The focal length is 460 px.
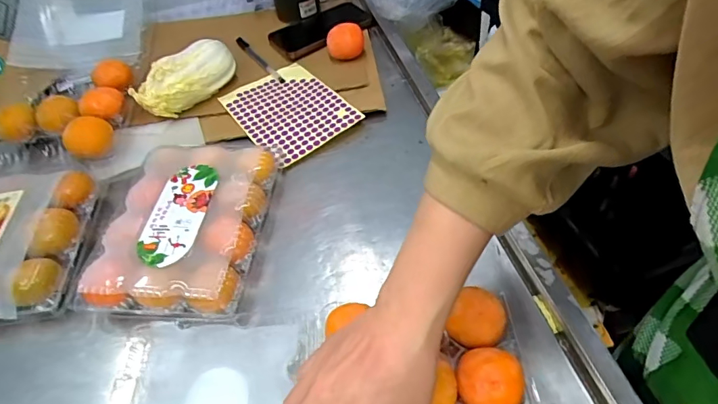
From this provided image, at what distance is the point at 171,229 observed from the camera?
471 mm

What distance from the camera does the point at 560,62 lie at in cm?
28.5

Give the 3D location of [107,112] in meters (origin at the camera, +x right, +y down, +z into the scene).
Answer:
(-0.337, -0.120, 0.623)

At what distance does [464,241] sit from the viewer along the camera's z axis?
0.293 m

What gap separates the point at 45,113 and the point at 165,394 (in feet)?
1.436

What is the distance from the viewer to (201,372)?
42.2 cm

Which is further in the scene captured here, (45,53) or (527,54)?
(45,53)

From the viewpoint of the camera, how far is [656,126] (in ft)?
1.023

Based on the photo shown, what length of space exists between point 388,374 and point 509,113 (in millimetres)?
178

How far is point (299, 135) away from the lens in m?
0.605

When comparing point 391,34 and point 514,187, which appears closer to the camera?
point 514,187

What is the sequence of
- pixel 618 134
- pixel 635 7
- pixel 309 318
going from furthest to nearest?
pixel 309 318 > pixel 618 134 > pixel 635 7

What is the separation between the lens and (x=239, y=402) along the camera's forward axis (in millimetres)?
405

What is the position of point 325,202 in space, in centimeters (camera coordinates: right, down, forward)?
(-3.9, 0.0, 54.0)

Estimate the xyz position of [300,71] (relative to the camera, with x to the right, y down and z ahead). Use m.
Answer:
(-0.087, -0.193, 0.689)

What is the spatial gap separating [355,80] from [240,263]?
0.332 m

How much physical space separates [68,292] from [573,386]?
474mm

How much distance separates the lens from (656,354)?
380mm

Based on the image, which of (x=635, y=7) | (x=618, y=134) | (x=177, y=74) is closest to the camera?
(x=635, y=7)

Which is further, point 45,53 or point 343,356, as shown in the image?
point 45,53

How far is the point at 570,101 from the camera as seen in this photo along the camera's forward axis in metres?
0.294

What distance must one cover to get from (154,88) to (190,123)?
2.43 inches

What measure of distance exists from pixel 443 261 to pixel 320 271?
21.9 centimetres
